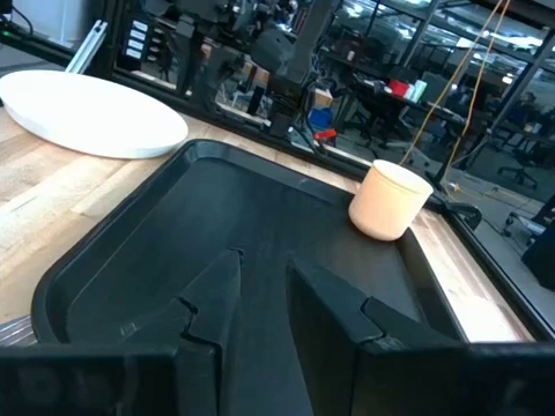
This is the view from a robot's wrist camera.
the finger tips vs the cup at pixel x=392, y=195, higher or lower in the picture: lower
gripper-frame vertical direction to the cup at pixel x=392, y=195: down
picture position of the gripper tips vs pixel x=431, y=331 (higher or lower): higher
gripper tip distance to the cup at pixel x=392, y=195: 43.3 cm
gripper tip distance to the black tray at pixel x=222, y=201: 35.7 cm
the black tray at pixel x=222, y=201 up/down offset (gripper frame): 9.9 cm down
